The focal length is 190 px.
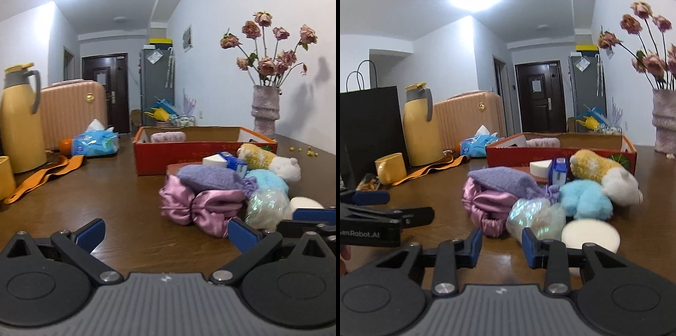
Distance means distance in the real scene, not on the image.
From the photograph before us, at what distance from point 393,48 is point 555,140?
3689mm

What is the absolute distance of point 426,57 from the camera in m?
2.932

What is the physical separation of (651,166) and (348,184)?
92.5 cm

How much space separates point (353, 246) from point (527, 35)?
4.784 metres

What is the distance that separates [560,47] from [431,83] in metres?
3.258

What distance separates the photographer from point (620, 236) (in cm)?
19.9

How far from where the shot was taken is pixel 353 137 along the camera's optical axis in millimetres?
449

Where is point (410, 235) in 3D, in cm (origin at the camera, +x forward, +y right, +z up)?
(24.7, -14.5, -9.7)

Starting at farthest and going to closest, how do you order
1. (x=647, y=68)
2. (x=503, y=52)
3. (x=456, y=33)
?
(x=503, y=52), (x=456, y=33), (x=647, y=68)

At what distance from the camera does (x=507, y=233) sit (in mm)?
240

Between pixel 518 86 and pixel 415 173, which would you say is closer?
pixel 415 173

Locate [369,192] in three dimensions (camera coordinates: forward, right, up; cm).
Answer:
(20.5, -18.4, -2.8)

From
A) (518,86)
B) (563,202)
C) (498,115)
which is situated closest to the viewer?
(563,202)

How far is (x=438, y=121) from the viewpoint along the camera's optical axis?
2.608ft

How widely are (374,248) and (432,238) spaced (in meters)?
0.101

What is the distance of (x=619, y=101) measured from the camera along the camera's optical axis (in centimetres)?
193.2

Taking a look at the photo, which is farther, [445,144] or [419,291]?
[445,144]

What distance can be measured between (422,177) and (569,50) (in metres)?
4.942

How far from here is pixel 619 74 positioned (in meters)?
1.733

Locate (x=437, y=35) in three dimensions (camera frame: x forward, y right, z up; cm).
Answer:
(274.2, -124.8, 248.0)

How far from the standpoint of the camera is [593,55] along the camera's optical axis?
2600mm

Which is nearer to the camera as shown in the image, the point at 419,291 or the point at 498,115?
the point at 419,291

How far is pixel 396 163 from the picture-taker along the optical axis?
1.693ft
